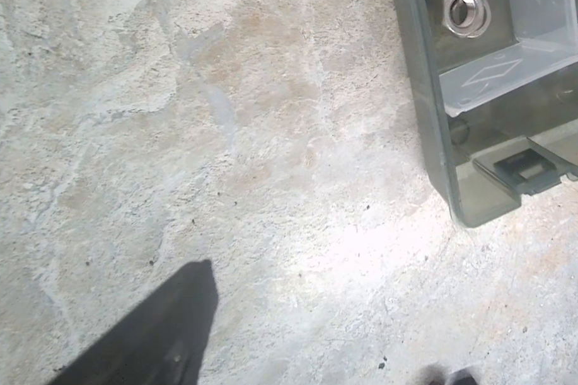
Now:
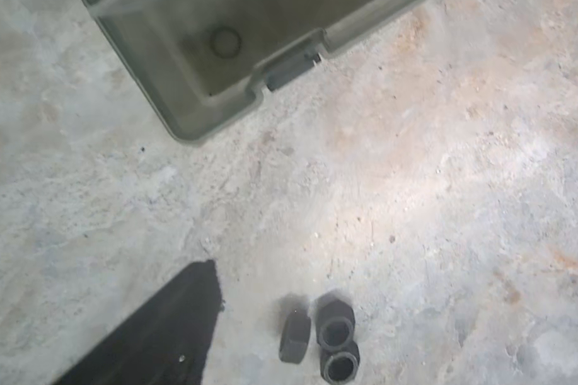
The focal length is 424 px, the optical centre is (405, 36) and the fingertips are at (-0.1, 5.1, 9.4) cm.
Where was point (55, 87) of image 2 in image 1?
[321, 136]
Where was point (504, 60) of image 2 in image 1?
out of view
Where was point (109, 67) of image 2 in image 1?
[366, 130]
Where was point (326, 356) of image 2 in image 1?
out of view
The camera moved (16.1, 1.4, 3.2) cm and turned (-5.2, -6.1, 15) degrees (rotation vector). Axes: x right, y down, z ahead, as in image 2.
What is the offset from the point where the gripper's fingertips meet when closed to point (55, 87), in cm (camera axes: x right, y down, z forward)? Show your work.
In image 1: (321, 136)
Lens distortion: small
Without the rotation = (321, 136) rotated by (5.2, 6.1, -15) degrees = (391, 107)
Parallax in x = 391 − 55 = 336 px
Pixels from centre = 391 − 405 = -14 px
Depth = (focal length × move right − pixels from centre × move ahead) / parallax = (424 × 16.1 − (-14) × 3.2) / 336 = (6826.4 − (-44.8)) / 336 = 6871.2 / 336 = 20.4 cm
Right of the camera ≈ -16.8 cm
Down from the camera ≈ 2.2 cm
Offset = (right, down, depth) − fingertips = (-16.8, 2.2, 20.4) − (-0.1, 5.1, 9.4) = (-16.7, -2.9, 11.0) cm
Between the fingers? no
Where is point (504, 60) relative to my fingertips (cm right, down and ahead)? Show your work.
In image 1: out of view, so can't triangulate
Estimated depth ≈ 26.3 cm
Right of the camera = (x − centre x) × depth / focal length = (504 − 405) × 26.3 / 424 = 6.1 cm
Down from the camera = (y − centre y) × depth / focal length = (60 − 36) × 26.3 / 424 = 1.5 cm
Offset = (right, down, depth) − fingertips = (6.1, 1.5, 26.3) − (-0.1, 5.1, 9.4) = (6.2, -3.6, 16.9) cm
Between the fingers? no
